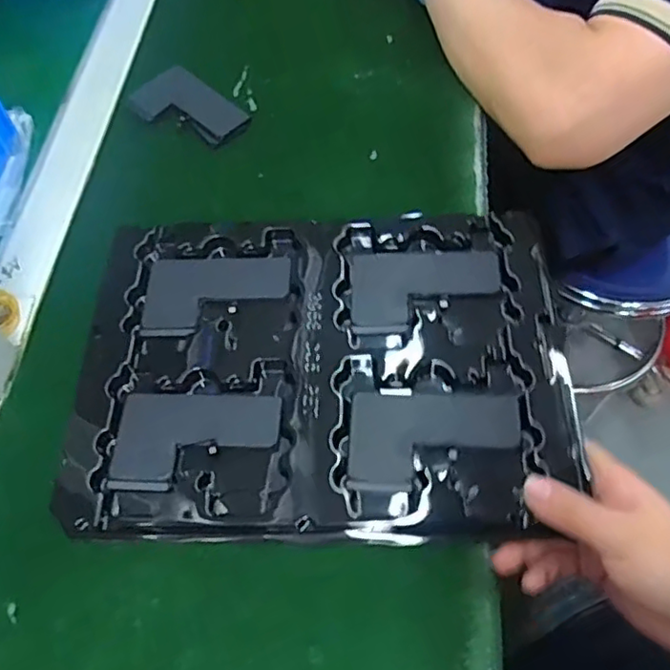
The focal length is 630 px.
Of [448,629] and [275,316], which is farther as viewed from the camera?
[275,316]

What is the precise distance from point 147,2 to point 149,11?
1.3 centimetres

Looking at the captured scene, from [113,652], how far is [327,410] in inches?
6.61

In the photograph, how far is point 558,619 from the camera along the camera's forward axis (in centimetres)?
49.3

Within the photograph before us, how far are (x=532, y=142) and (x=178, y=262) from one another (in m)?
0.261

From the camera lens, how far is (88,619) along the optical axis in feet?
1.084

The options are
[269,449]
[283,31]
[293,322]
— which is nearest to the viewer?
[269,449]

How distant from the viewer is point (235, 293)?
422 mm

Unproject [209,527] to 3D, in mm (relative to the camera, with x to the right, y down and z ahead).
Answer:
(-69, 105, 344)

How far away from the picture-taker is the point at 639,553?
0.968 feet

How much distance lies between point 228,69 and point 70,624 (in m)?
0.434

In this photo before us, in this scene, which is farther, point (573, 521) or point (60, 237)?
point (60, 237)

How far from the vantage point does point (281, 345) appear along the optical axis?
39.6cm

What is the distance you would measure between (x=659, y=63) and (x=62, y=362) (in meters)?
0.428

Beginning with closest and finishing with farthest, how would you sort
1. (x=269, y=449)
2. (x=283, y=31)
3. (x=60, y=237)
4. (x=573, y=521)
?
1. (x=573, y=521)
2. (x=269, y=449)
3. (x=60, y=237)
4. (x=283, y=31)

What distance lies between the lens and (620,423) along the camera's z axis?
43.95 inches

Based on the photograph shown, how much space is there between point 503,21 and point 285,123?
0.578ft

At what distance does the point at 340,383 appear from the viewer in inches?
14.90

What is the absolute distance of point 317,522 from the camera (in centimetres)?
33.8

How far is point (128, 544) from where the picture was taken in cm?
34.5

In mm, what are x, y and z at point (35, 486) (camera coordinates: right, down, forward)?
(-174, 88, 365)

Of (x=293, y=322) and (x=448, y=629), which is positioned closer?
(x=448, y=629)

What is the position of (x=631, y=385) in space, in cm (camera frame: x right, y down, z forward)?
(53.6, 9.1, 113.6)
